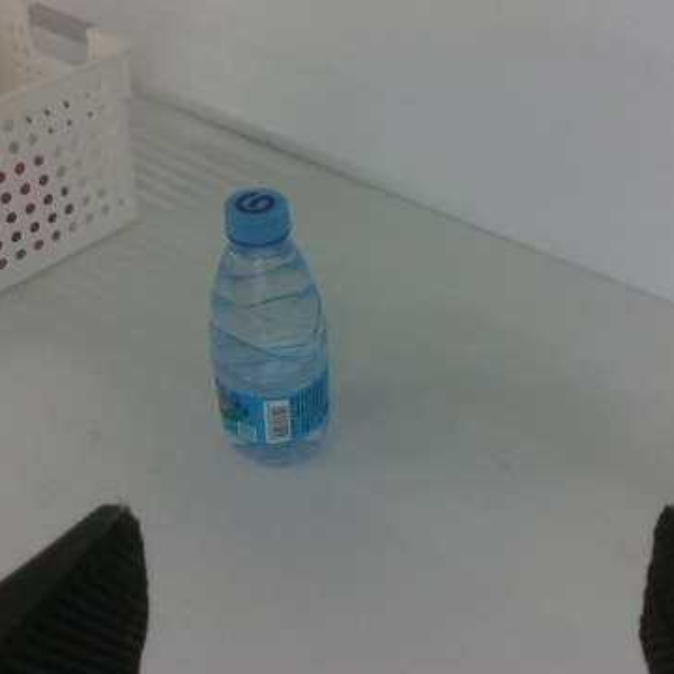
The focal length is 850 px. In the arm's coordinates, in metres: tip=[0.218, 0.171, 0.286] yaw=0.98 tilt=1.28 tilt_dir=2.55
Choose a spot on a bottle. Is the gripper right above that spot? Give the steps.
Bottle: pixel (266, 306)
Going straight down, the gripper lands: below the image
Gap right in the image ~ -0.052 m
Gap up in the image ~ 0.269 m
Image right, in the arm's axes = (cos(yaw), sin(yaw)) = (cos(0.98), sin(0.98)) = (0.557, 0.830)
Image up, in the arm's axes = (-sin(yaw), cos(yaw)) = (-0.830, 0.557)
Move = gap right * image right + gap up * image up = -0.052 * (0.557, 0.830) + 0.269 * (-0.830, 0.557) = (-0.252, 0.107) m
Target = tip + move = (0.218, 0.171) + (-0.252, 0.107) = (-0.034, 0.278) m
Length of the move = sqrt((-0.252)**2 + 0.107**2) = 0.274 m
Lined up (within 0.02 m)? 0.274 >= 0.02, so no
